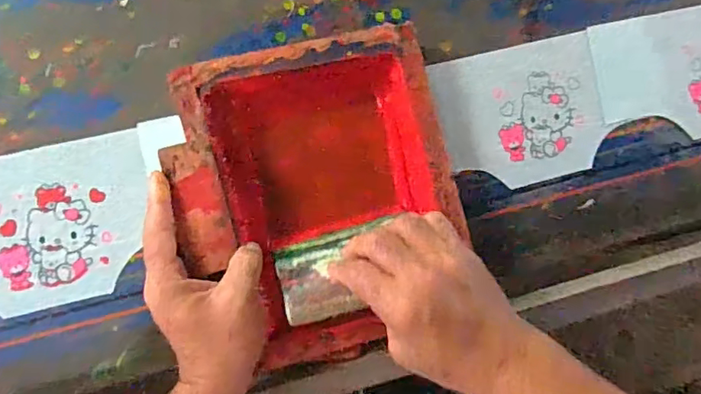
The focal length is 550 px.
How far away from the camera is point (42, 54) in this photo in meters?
0.474

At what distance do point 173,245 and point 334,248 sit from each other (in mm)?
132

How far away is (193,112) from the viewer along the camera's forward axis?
1.491 feet

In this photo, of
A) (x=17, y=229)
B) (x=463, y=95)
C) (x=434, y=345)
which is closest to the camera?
(x=434, y=345)

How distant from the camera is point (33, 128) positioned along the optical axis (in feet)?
1.547

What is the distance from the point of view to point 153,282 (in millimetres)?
409

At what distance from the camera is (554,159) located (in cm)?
54.3

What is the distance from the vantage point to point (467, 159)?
52.9 cm

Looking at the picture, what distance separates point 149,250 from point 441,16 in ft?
1.128

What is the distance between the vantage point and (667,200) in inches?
22.21

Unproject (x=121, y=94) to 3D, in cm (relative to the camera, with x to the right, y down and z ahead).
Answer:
(-20.5, -9.2, 48.7)

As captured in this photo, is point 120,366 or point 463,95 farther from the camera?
point 463,95

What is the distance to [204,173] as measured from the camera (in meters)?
0.442

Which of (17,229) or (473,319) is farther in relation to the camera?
(17,229)

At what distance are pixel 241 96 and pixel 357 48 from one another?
0.361ft

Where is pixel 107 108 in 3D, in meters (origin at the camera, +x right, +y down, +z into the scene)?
(-0.216, -0.079, 0.485)

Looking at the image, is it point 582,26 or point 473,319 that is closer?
point 473,319

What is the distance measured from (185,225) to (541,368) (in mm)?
285

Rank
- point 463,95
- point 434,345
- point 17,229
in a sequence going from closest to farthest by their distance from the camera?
point 434,345 → point 17,229 → point 463,95

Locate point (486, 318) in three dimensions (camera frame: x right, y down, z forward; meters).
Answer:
(0.094, 0.084, 0.378)

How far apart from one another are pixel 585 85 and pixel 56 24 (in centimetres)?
50.1

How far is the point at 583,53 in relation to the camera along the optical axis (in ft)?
1.819

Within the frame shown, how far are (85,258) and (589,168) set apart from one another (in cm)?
48.5
